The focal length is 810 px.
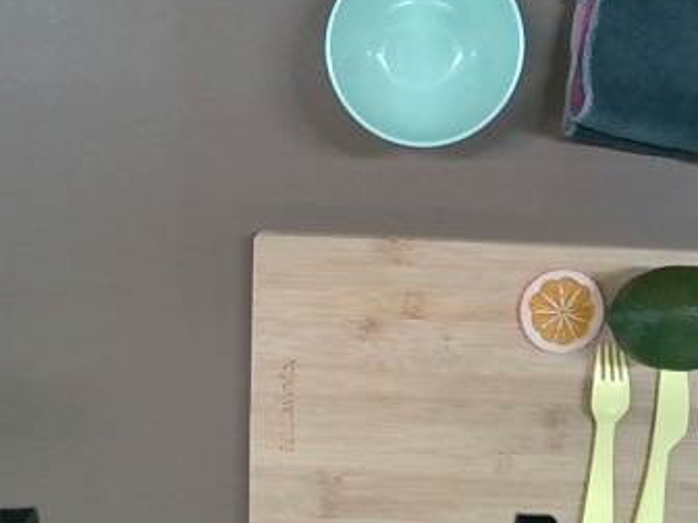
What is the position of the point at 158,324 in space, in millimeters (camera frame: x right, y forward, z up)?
(-135, 570, -45)

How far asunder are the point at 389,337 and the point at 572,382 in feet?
0.426

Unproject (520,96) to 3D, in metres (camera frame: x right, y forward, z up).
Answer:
(0.114, 0.536, 0.110)

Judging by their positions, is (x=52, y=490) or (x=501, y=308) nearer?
(x=501, y=308)

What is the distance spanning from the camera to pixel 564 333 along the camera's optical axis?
548mm

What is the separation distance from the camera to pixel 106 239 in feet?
1.839

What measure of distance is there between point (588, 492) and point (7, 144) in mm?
474

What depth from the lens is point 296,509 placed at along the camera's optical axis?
579 millimetres

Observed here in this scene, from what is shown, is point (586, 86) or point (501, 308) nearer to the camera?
point (586, 86)

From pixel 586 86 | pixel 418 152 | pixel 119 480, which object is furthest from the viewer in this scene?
pixel 119 480

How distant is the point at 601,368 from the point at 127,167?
13.87 inches

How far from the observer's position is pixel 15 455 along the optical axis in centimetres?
59.0

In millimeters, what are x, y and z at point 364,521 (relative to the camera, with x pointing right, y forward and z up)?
(11, 579, -186)

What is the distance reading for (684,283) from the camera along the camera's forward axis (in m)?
0.493

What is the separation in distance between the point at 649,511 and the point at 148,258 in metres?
0.394

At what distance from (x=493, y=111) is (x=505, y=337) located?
0.159m

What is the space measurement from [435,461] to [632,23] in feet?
1.056

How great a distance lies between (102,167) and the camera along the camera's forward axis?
552 millimetres

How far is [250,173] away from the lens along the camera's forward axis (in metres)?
0.550

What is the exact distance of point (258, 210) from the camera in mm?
554

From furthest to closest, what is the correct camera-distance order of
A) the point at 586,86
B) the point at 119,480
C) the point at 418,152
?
1. the point at 119,480
2. the point at 418,152
3. the point at 586,86

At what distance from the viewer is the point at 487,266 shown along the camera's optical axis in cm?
54.5

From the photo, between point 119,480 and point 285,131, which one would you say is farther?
point 119,480
